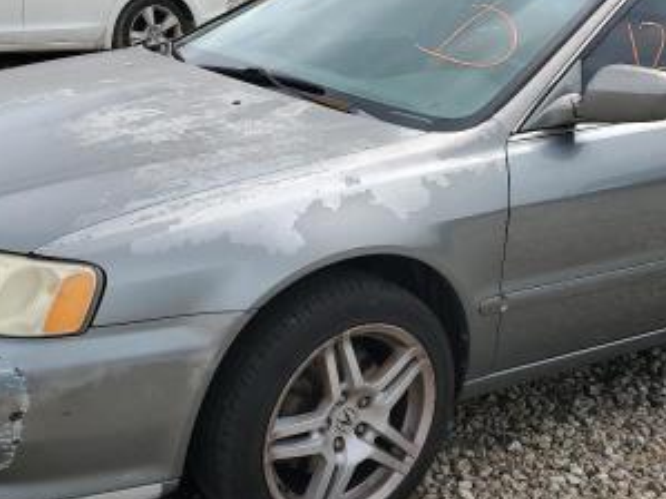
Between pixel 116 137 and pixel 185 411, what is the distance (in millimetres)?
790

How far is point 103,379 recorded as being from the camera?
2408 mm

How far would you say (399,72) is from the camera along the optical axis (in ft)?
10.7

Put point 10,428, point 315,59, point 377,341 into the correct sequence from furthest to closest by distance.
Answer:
point 315,59
point 377,341
point 10,428

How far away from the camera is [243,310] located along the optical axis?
2.52 metres

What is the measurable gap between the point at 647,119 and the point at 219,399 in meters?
1.41

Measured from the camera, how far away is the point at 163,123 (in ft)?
9.84

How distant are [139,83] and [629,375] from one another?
2.05 m

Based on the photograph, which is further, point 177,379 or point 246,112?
point 246,112

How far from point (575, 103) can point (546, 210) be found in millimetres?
316

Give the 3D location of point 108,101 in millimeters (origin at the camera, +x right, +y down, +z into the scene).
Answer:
(-643, -427, 3219)

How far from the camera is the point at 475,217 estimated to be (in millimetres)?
2886

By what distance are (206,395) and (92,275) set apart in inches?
15.6

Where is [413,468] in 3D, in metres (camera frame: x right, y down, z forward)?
(0.22, 0.59, 2.99)

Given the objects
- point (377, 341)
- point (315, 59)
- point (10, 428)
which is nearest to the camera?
point (10, 428)

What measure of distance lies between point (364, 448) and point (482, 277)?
550 millimetres

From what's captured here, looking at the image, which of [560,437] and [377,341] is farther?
[560,437]

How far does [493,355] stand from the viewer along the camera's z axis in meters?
3.08

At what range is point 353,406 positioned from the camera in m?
2.84

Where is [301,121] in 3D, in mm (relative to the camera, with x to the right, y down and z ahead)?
(-83, -349, 3009)

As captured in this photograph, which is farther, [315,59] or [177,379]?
[315,59]

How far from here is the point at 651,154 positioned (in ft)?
10.6

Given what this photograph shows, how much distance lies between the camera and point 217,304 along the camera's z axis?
249 cm
